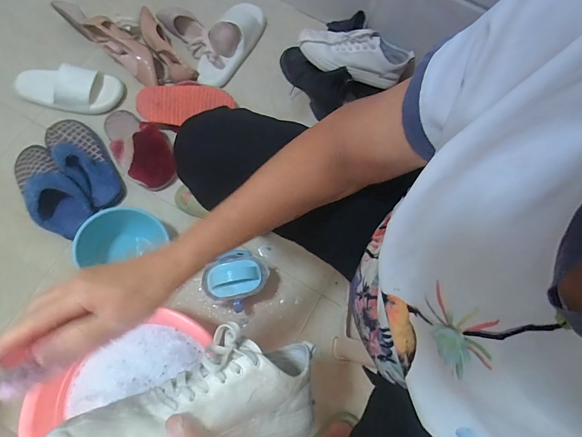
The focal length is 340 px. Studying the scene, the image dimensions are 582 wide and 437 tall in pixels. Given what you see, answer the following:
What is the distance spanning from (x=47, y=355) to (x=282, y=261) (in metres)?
0.62

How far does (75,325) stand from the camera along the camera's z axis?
0.830 feet

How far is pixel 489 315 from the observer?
0.768 ft

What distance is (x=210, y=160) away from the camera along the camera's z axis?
0.45m

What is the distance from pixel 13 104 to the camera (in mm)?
943

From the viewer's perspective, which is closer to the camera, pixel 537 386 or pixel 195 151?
pixel 537 386

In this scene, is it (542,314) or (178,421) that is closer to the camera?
(542,314)

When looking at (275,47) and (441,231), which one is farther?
(275,47)

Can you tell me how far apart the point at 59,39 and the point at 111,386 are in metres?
1.01

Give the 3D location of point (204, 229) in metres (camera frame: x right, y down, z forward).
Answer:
(-0.080, 0.010, 0.313)

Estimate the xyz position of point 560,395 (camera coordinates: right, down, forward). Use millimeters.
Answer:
(159, 104, 201)

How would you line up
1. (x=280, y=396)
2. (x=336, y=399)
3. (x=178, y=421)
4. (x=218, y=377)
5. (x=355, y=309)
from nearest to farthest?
(x=178, y=421) → (x=218, y=377) → (x=280, y=396) → (x=355, y=309) → (x=336, y=399)

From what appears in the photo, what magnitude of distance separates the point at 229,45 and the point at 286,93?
201 millimetres

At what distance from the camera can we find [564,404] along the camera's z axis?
0.20 metres

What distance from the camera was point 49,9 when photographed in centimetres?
100.7

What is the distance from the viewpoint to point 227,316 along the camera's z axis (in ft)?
2.62

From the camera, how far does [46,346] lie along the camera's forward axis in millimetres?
239

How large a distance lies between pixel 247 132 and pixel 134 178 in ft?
1.79

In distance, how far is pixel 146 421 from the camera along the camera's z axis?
288 millimetres

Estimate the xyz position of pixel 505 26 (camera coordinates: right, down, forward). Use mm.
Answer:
(124, -111, 196)

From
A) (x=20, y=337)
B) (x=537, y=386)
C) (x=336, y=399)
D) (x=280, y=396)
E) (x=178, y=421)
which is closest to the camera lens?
(x=537, y=386)

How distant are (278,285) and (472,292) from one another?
0.63m

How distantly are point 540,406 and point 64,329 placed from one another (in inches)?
12.63
